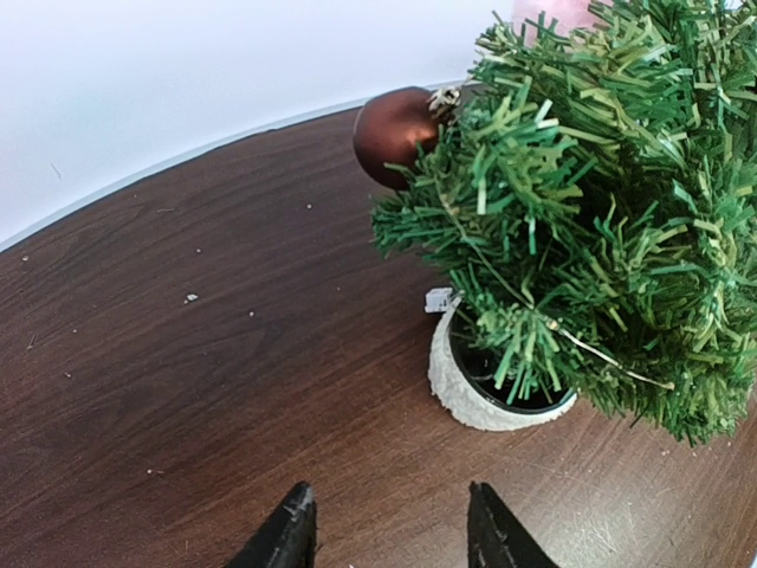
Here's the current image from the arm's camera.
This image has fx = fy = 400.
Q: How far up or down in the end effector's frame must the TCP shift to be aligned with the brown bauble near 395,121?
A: It's 8.9 cm up in the gripper's frame.
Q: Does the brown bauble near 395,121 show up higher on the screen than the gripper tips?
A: Yes.
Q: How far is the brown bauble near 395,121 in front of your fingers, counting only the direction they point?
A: It's 10.7 cm.
